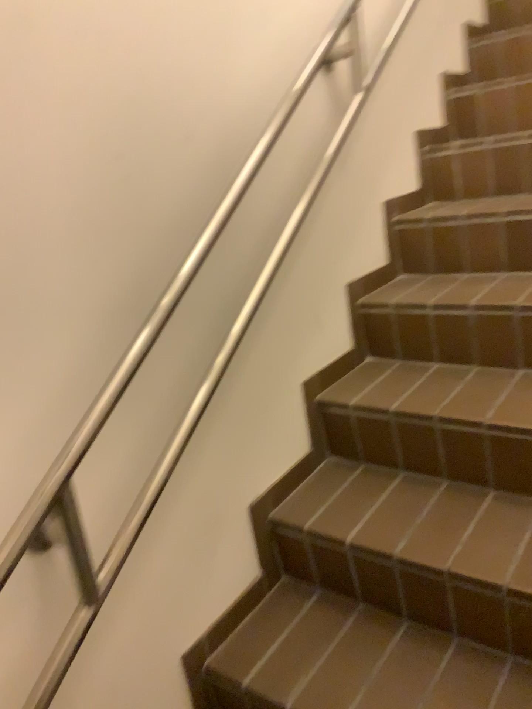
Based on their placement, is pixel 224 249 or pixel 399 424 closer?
pixel 224 249

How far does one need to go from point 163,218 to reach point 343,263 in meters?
0.67

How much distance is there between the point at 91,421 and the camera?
2.86ft

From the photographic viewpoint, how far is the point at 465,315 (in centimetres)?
151

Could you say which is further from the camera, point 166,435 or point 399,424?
point 399,424

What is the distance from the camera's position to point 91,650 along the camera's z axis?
39.7 inches

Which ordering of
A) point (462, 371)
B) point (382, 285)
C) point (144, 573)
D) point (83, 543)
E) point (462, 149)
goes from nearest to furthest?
point (83, 543) → point (144, 573) → point (462, 371) → point (382, 285) → point (462, 149)

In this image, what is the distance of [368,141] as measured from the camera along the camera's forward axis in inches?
66.7

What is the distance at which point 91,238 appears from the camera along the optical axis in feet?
3.14

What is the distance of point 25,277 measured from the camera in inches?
34.1

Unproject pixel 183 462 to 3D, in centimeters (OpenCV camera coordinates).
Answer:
(-16, 23, 117)

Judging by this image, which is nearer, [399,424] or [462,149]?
[399,424]

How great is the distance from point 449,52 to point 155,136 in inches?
60.2

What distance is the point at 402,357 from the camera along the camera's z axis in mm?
1655

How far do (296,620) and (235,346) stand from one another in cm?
62

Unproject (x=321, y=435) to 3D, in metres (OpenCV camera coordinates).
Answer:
(0.15, 0.23, 1.55)

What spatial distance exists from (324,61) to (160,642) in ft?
4.47

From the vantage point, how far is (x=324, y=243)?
153 centimetres

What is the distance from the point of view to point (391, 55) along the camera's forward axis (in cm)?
177

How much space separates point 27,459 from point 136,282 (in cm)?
34

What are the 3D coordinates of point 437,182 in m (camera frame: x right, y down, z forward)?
(0.57, -0.54, 1.96)

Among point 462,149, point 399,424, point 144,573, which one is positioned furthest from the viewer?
point 462,149

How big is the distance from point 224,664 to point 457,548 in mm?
527
